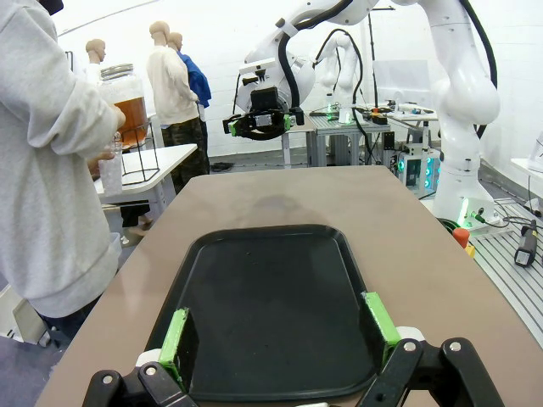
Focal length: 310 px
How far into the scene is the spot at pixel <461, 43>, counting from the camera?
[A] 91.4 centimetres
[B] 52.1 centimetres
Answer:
B
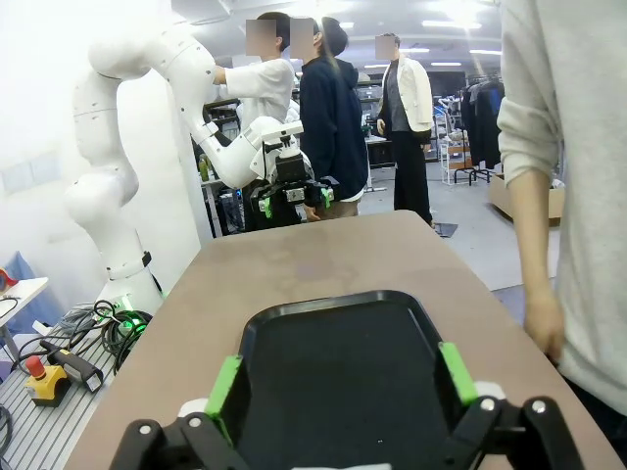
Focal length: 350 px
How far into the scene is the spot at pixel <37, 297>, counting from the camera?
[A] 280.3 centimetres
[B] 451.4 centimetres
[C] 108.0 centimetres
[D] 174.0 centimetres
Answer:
D
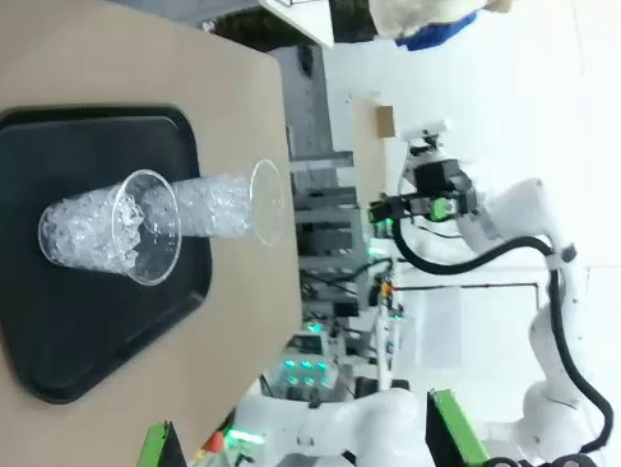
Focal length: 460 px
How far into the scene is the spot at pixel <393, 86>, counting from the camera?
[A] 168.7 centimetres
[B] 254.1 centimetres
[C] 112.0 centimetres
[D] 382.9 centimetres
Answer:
D
